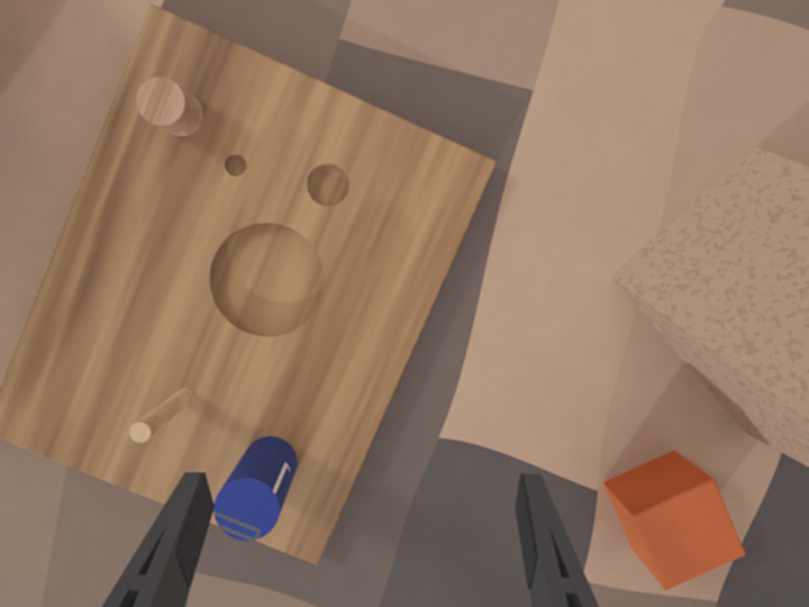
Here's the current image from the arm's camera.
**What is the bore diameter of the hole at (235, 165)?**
0.7 cm

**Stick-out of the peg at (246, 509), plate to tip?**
3.6 cm

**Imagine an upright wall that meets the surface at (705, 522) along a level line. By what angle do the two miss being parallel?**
90°

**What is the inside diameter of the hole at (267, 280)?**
3.5 cm

